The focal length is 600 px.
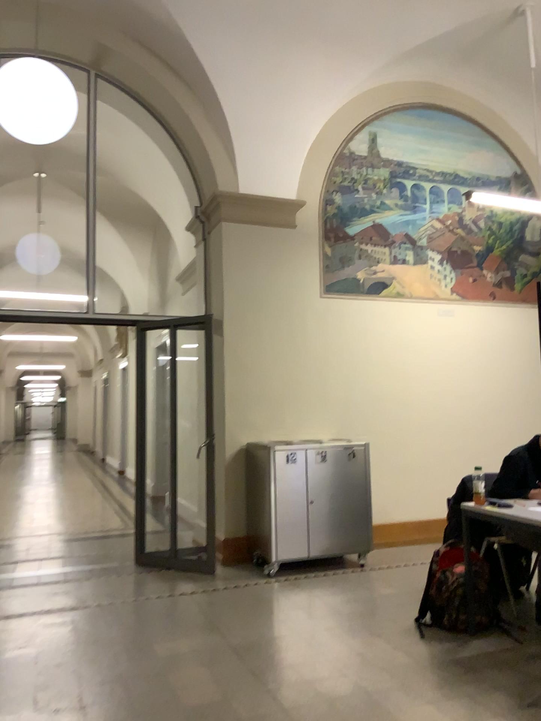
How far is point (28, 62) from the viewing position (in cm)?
346

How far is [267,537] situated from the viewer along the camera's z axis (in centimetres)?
464

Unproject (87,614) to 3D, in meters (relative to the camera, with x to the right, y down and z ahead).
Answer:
(-1.13, 1.62, 3.71)

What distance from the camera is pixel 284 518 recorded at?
4.67 metres

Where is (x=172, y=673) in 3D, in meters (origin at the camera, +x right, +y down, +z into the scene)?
(-0.47, 1.53, 2.86)

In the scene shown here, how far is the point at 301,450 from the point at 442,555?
1.45 meters

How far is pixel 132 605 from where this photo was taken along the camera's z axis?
3855 millimetres

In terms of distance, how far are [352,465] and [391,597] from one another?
1.29m

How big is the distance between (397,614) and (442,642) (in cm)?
45

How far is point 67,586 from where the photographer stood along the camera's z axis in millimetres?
4289

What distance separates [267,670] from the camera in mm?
2855

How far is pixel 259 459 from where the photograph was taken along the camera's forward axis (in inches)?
195

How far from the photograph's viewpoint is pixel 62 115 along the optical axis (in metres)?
3.50

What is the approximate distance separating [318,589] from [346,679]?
4.38 ft

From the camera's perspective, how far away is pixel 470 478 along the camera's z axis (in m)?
3.86

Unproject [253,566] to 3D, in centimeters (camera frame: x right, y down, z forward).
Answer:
(-12, 169, 474)
